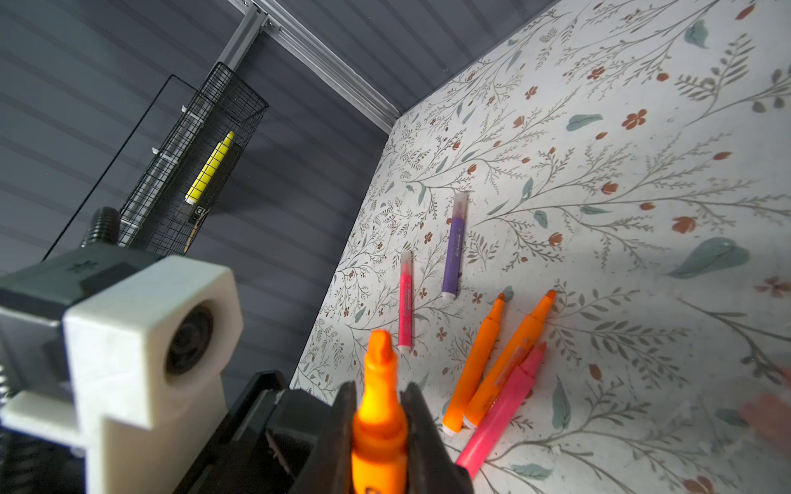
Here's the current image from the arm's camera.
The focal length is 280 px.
Input: is it lined up with the purple pen at pixel column 459, row 199 within 4cm or not
True or false?
Output: false
Input: sideways offset the pink pen at pixel column 405, row 304 vs gripper
Measure in centimetres.
Output: 2.5cm to the right
Input: How much more must the gripper move forward for its fingers to be level with the purple pen at pixel column 459, row 199, in centimetres?
Output: around 28.1cm
